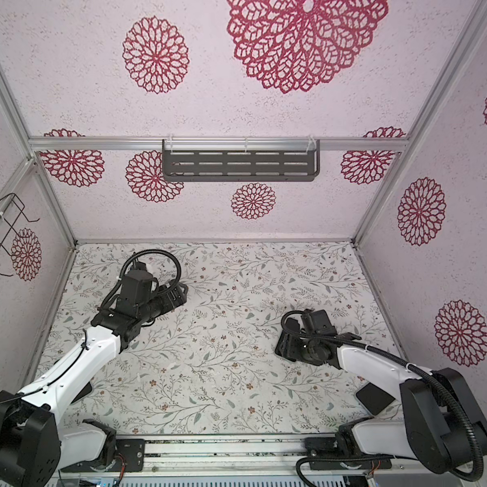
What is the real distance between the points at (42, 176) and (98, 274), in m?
0.380
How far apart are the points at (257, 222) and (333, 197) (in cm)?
29.6
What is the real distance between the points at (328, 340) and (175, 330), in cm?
48.4
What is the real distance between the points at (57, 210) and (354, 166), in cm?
107.1
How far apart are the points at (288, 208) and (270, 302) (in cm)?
38.3
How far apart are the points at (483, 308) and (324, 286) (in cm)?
43.5
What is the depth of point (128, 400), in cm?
84.6
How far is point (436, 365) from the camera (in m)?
0.875
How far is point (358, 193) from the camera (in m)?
1.125
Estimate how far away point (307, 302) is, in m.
1.054
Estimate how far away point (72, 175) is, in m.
1.042
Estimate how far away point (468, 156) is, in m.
0.770
